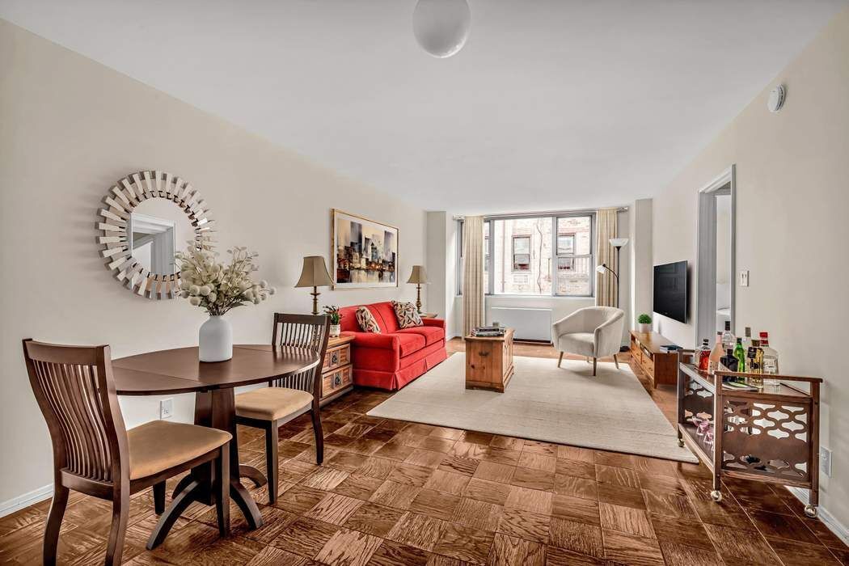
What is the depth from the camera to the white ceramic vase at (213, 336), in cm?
200.8
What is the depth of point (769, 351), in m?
2.145
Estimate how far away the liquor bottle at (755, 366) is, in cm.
219.7
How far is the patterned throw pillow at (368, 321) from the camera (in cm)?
452.3
